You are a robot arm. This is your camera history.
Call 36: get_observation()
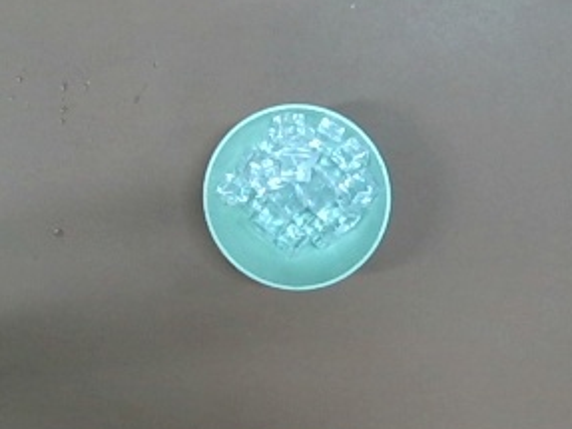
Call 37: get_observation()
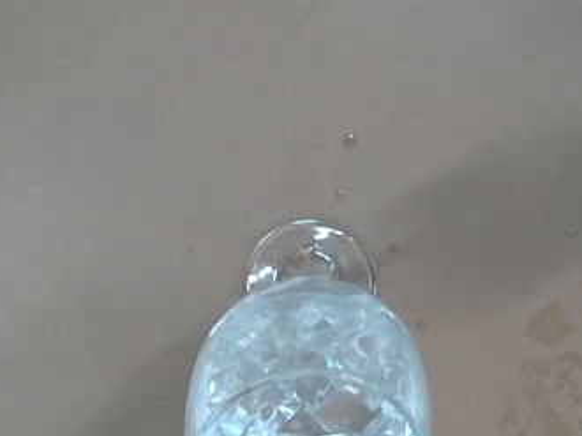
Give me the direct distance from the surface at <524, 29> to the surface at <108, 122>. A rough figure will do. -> Between the surface at <524, 29> and the surface at <108, 122>, the distance is 0.22 metres.
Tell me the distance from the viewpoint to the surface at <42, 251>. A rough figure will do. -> The depth of the surface at <42, 251> is 0.37 metres.
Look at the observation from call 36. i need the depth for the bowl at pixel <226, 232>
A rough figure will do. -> The camera is separated from the bowl at pixel <226, 232> by 0.57 metres.
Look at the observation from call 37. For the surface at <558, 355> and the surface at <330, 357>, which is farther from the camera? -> Between the surface at <558, 355> and the surface at <330, 357>, the more distant from the lens is the surface at <558, 355>.
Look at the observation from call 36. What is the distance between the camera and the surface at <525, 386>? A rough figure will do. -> Relative to the camera, the surface at <525, 386> sits at a depth of 0.61 metres.
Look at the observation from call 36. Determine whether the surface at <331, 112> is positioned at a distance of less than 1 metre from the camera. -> yes
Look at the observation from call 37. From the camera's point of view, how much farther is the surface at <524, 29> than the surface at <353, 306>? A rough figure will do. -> Along the depth axis, the surface at <524, 29> lies beyond the surface at <353, 306> by 0.14 metres.
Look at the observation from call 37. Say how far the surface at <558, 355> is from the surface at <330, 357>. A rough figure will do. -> The real-world distance between the surface at <558, 355> and the surface at <330, 357> is approximately 0.23 metres.
